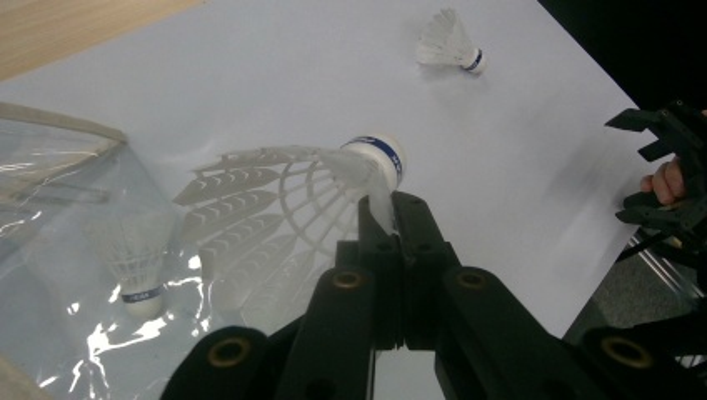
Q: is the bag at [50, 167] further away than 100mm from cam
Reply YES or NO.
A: YES
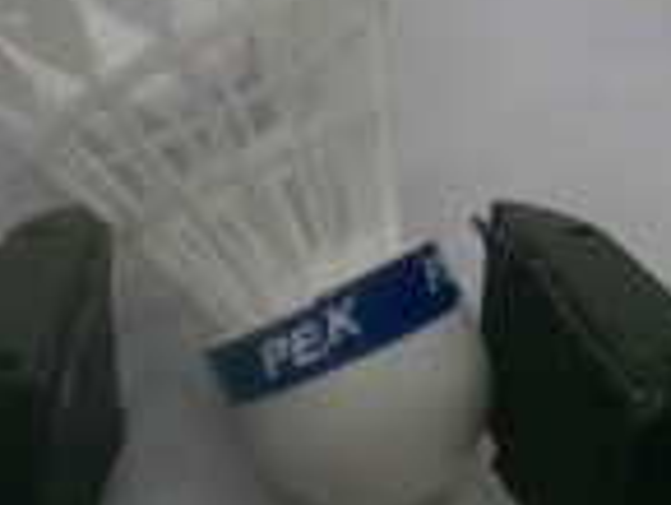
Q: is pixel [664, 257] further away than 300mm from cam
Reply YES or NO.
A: NO
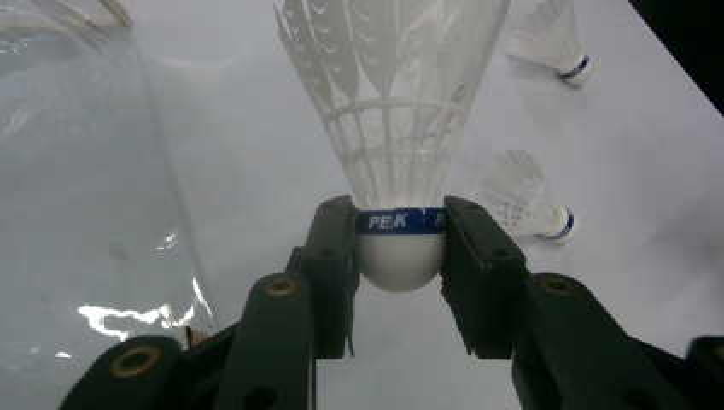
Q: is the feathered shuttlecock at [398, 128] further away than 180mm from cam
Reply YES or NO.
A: NO
